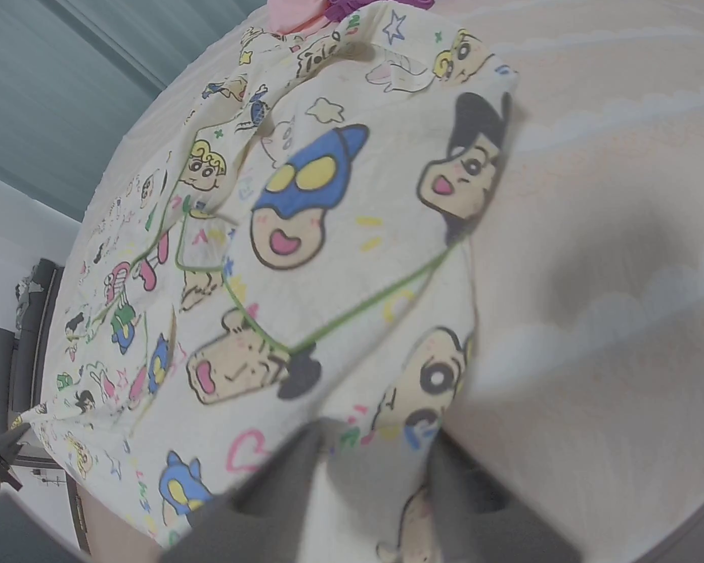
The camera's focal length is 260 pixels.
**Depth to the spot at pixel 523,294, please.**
75 mm.

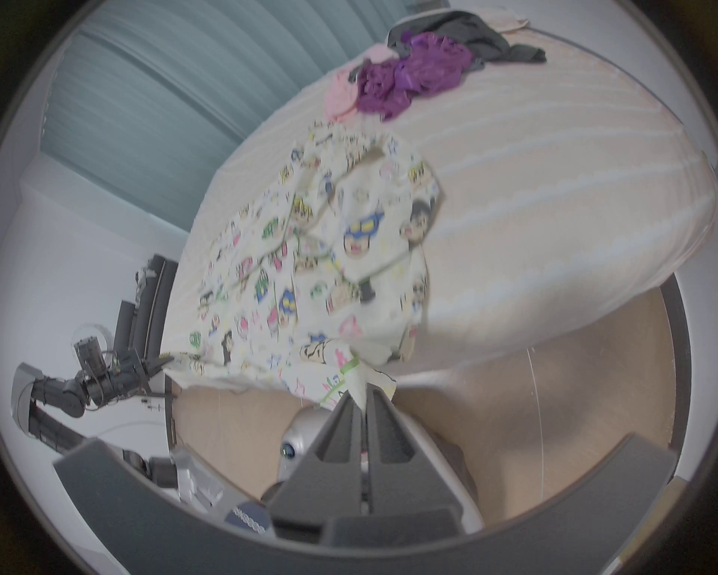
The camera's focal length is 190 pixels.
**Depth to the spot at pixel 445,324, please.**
165 mm.

